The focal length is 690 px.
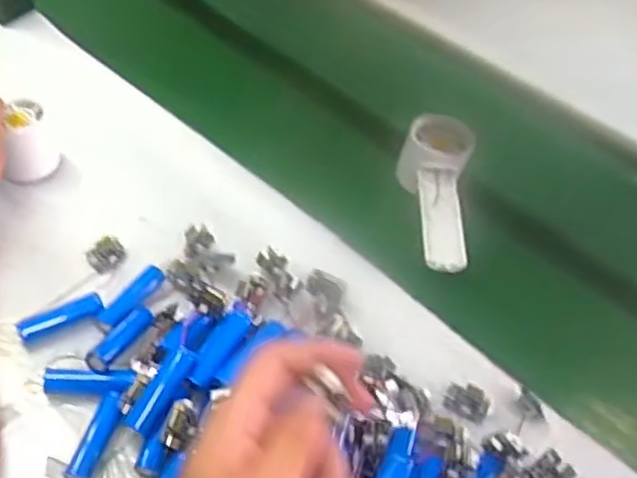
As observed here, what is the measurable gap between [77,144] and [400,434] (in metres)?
0.38

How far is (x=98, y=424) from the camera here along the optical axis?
0.44m

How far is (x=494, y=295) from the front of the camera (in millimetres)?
1082

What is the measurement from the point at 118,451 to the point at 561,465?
288 mm

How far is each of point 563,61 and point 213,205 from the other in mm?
566

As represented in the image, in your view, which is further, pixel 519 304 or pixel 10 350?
pixel 519 304

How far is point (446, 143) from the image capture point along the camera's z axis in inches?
25.79

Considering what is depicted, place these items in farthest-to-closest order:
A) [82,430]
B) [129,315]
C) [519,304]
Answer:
1. [519,304]
2. [129,315]
3. [82,430]

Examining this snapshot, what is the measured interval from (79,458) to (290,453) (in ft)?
0.64

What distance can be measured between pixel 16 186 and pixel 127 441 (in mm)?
261

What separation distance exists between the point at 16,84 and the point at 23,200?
139mm

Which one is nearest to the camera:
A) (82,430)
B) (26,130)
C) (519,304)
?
(82,430)

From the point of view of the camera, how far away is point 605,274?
0.96m

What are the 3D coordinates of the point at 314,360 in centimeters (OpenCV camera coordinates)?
(-0.3, 5.5, 31.3)

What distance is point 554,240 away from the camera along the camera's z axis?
3.320 feet

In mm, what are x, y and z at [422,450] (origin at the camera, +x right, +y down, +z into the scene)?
(67, 142, 470)

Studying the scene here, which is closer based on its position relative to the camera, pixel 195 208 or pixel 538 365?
pixel 195 208

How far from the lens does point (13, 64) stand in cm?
66.6

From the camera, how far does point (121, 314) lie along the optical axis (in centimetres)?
49.7

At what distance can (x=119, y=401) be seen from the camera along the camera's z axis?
45.0 cm

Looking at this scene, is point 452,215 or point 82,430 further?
point 452,215

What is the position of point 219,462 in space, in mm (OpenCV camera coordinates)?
(-42, 95, 285)

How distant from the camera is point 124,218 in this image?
0.58m
